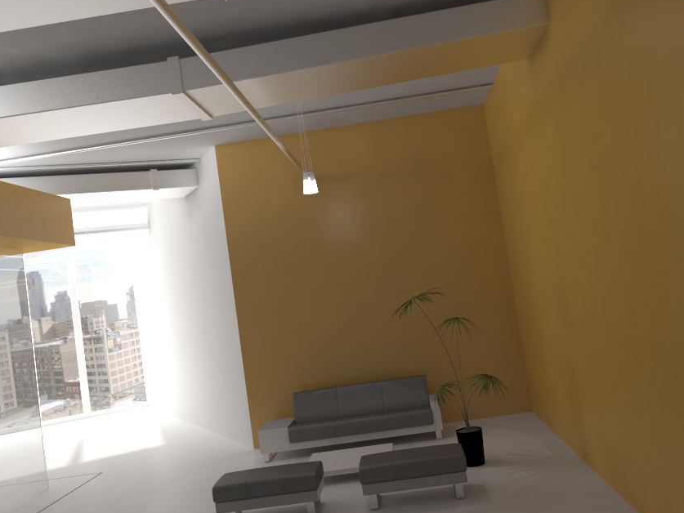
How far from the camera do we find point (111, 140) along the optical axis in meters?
9.69

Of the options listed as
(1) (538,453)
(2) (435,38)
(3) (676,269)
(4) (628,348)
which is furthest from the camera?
(1) (538,453)

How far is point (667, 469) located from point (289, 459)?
5620 millimetres

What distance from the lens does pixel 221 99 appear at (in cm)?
683

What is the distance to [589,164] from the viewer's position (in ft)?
18.4

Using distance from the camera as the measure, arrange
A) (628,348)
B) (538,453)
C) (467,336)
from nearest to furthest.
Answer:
(628,348) < (538,453) < (467,336)

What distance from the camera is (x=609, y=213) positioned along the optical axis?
530cm

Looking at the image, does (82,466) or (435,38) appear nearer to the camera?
(435,38)

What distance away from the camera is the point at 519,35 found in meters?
6.36

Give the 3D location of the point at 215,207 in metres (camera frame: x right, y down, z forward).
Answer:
(-1.94, -0.76, 11.13)

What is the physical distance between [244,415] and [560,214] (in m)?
6.01

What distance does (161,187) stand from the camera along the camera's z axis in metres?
11.6

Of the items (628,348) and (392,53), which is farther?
(392,53)

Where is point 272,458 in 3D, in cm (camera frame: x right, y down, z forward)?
(-92, 270, 976)

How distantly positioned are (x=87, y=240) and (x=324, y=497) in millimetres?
12114

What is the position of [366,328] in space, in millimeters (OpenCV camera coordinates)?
(357, 1049, 10551)

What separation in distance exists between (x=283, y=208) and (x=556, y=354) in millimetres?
4575

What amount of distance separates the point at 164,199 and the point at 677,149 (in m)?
11.5

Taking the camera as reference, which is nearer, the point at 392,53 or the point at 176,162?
the point at 392,53

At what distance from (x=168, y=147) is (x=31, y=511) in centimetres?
509

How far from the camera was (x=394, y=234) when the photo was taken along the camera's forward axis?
1058 cm

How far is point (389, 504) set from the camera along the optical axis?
6.95m

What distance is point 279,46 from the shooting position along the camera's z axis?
6.35 metres
